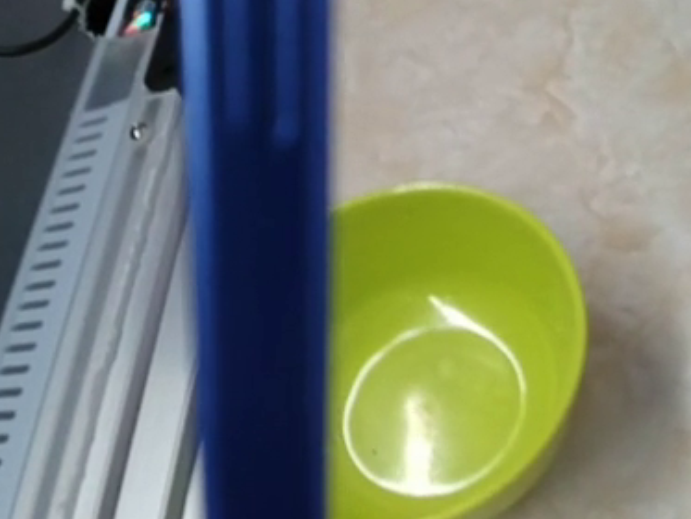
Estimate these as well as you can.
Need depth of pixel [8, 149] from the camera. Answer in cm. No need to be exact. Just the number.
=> 49
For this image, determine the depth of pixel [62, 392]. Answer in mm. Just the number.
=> 375
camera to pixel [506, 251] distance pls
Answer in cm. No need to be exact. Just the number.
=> 29
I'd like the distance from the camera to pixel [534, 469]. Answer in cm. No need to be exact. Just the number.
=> 24
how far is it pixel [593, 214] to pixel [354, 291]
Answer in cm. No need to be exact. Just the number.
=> 9
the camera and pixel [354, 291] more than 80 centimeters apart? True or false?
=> false
